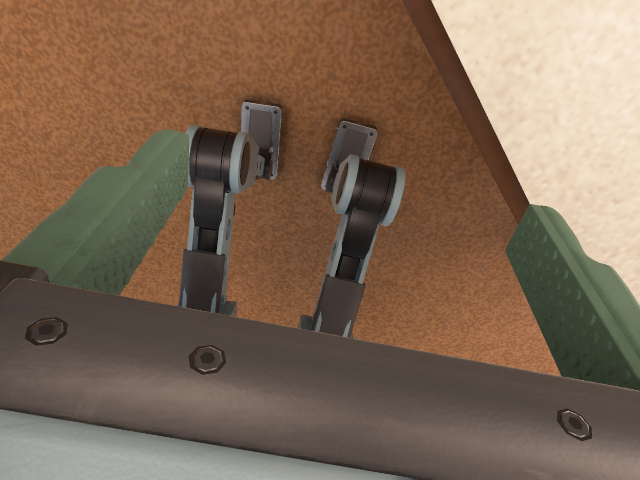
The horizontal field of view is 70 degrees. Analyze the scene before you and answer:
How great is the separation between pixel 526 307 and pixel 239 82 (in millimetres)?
1060

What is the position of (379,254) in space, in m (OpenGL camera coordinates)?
(0.172, -0.042, -1.320)

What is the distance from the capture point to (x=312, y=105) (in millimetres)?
1058

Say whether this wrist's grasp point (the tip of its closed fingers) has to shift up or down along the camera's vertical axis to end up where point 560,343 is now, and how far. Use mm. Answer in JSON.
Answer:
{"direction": "down", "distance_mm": 42}

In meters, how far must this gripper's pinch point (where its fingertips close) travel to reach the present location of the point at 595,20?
0.175

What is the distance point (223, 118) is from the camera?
109.7 cm

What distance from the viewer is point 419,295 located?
55.44 inches

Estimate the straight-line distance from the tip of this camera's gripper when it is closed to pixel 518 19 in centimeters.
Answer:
15.3

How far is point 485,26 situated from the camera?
234 millimetres

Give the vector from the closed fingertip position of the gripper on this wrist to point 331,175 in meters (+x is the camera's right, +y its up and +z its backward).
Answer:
(0.015, 0.136, -0.916)

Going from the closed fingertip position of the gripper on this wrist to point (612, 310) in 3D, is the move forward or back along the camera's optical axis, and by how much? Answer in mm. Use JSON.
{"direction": "back", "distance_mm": 44}

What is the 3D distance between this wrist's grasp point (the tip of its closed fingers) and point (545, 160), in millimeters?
180

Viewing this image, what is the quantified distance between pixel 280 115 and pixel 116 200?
0.990 meters

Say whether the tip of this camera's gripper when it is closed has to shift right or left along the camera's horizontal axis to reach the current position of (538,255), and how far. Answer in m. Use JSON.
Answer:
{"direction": "right", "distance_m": 0.054}

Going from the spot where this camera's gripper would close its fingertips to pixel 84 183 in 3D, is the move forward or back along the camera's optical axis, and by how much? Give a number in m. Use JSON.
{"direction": "back", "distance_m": 0.042}

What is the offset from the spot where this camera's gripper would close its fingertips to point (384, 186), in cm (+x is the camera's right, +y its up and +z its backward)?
(8.3, 6.4, -51.8)

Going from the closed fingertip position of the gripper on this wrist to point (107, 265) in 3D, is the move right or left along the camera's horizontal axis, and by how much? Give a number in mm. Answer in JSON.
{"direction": "left", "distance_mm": 57}

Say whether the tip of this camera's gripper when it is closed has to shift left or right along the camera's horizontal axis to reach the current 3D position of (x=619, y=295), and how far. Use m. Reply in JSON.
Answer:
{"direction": "right", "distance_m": 0.062}

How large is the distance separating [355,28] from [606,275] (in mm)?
942

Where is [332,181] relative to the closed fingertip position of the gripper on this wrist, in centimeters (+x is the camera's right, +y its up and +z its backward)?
(1.7, 12.2, -91.6)
